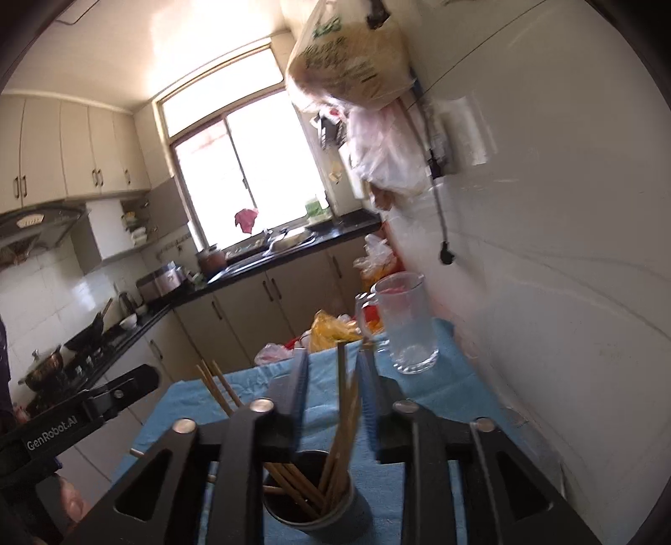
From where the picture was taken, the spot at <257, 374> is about 21.1 in away.
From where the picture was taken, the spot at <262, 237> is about 77.4 in away.
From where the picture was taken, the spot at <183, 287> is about 66.4 in away.
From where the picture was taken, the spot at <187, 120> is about 64.0 in away.
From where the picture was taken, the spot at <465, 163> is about 14.1 in away.
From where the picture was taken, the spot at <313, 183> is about 72.3 in away.
